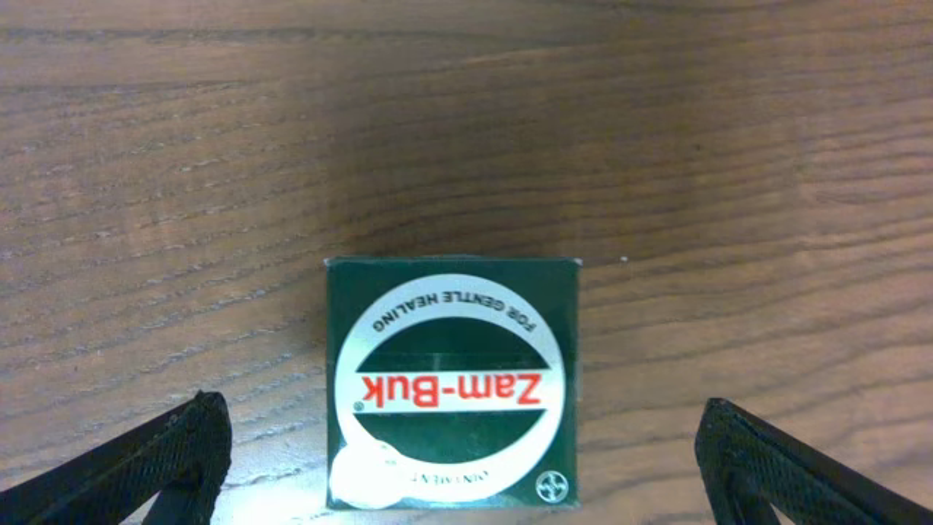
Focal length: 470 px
how far forward must the claw go to be level with the green Zam-Buk box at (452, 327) -> approx. 2.4 cm
What lateral offset separates the green Zam-Buk box from the gripper's fingertips? -> 0.2 cm to the left
Relative to the claw's center line in the wrist camera, how far up or down is the green Zam-Buk box? -> 1.0 cm up
